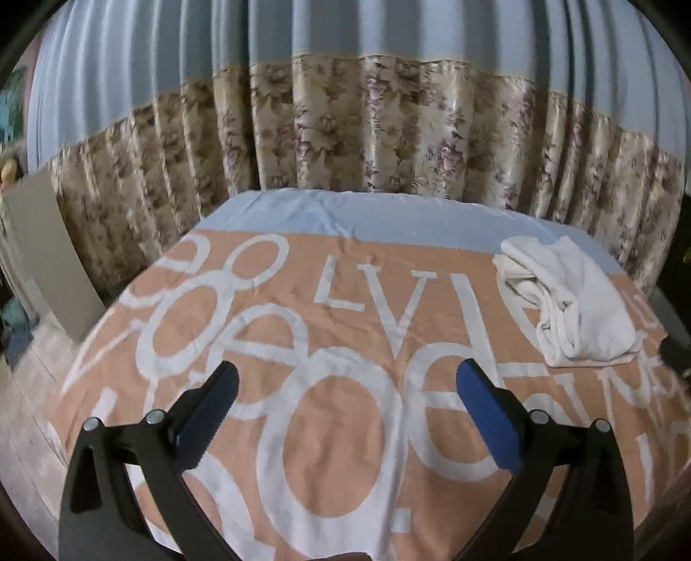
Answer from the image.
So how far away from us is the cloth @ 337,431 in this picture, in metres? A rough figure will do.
The depth is 0.19 metres.
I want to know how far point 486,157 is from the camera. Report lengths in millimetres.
It's 713 millimetres away.
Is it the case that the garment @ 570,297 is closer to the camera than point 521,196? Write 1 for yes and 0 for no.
1
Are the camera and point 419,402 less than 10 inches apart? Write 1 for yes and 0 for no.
1
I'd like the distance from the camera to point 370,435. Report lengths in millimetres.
191 millimetres, roughly.
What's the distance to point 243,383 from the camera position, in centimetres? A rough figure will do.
The depth is 23 centimetres.
